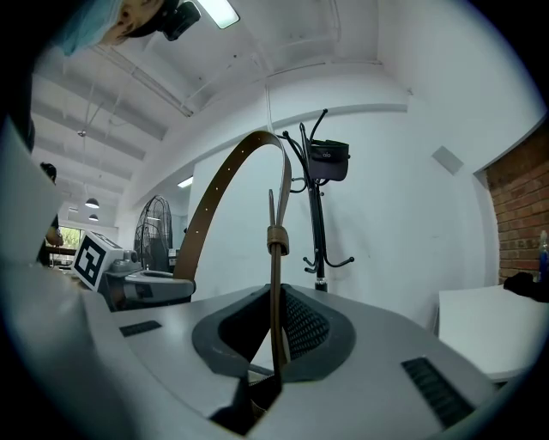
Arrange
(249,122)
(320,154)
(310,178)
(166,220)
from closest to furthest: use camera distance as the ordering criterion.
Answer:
(320,154) → (310,178) → (166,220) → (249,122)

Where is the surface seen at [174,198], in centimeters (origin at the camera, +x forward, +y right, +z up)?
(202.9, -189.4, 39.7)

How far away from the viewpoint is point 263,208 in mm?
923

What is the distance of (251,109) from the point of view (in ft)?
3.663

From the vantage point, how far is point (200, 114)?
4.984 ft

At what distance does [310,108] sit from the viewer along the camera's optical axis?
0.873 meters

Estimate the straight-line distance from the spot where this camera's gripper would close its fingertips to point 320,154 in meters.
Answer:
0.457

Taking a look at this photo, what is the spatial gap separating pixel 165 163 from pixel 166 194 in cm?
55.0

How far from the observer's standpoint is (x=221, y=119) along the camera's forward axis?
4.150 ft

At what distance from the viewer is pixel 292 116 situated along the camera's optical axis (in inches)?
36.13

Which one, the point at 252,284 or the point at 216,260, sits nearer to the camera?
the point at 252,284

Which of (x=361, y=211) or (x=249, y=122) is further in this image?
(x=249, y=122)

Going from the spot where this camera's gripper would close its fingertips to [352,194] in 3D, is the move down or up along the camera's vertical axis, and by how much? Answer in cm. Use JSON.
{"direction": "up", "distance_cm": 21.1}

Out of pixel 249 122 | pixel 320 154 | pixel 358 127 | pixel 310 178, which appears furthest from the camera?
pixel 249 122

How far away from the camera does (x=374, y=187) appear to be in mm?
681

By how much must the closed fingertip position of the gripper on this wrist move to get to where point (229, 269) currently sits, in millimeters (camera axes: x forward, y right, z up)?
(841, -362, -331)

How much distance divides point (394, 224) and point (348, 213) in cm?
29.0

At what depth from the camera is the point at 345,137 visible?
78.9cm

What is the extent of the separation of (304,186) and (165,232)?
79.5 cm

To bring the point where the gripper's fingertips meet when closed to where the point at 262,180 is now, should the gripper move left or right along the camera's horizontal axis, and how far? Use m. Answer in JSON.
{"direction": "left", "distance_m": 0.097}

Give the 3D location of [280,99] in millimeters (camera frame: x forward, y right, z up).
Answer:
(1002, 43, 1193)

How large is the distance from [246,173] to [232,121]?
73.9cm

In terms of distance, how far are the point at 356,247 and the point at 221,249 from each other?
972 millimetres

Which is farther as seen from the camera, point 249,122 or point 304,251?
point 249,122

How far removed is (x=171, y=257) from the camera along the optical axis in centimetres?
60.2

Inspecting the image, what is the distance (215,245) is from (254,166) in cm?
73.8

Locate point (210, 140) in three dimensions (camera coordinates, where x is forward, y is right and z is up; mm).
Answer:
(1252, -754, 913)
